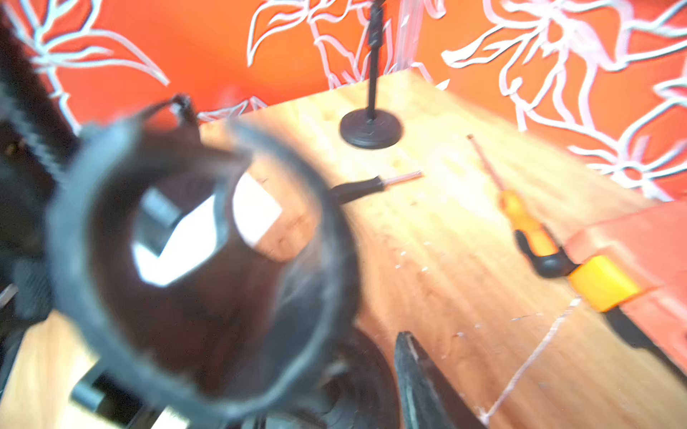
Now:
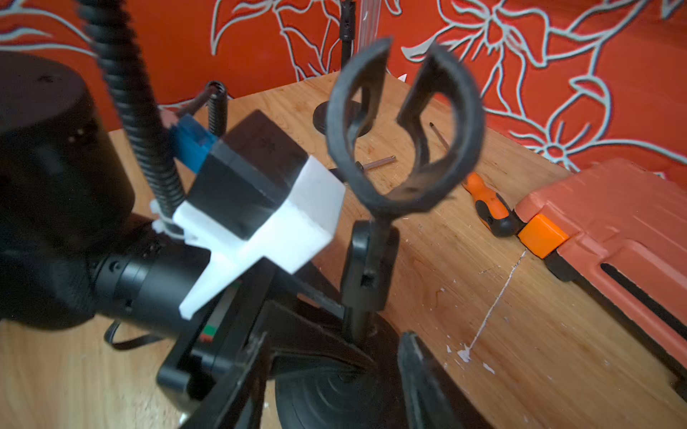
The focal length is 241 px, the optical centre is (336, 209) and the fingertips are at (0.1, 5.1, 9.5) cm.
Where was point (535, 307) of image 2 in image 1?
[585, 376]
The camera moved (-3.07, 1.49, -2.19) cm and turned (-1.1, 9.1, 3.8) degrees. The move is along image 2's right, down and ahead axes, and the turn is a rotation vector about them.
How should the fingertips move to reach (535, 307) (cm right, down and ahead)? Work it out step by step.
Same point in image 1: (585, 376)
Lens distortion: small, but non-square pixels can throw off triangulation
Depth by eye ≈ 25.2 cm
Right of the camera ≈ 20.9 cm
Down from the camera ≈ 9.6 cm
Offset = (right, down, depth) - fingertips = (20.9, 9.6, 25.2) - (0.1, 5.1, 9.5) = (20.8, 4.5, 15.7) cm
Between the fingers? no
